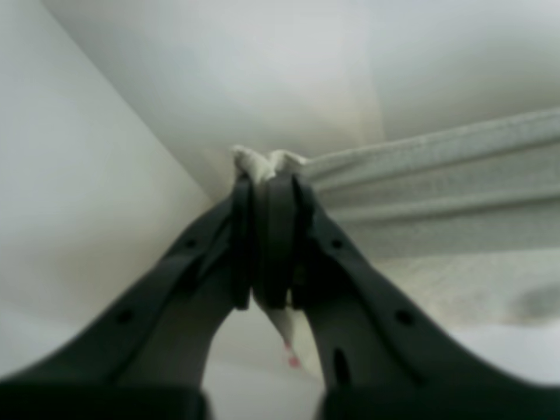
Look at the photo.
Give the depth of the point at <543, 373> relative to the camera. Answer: 387 mm.
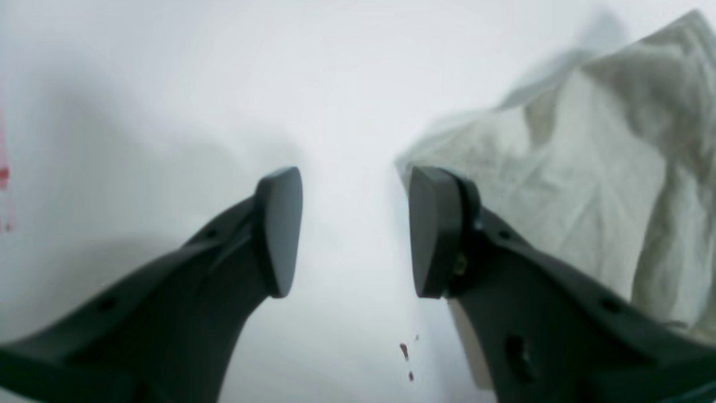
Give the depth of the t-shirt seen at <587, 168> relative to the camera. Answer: 200 mm.
